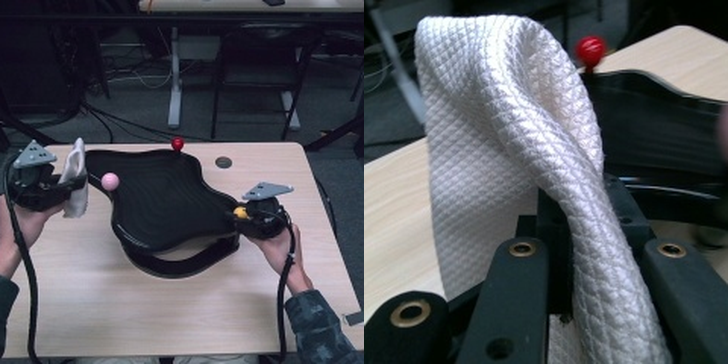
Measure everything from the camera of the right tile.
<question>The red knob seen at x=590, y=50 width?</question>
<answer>2.9 cm</answer>
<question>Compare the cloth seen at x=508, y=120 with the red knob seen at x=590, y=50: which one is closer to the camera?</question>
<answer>the cloth</answer>
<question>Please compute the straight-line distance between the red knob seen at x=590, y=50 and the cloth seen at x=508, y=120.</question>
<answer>27.7 cm</answer>
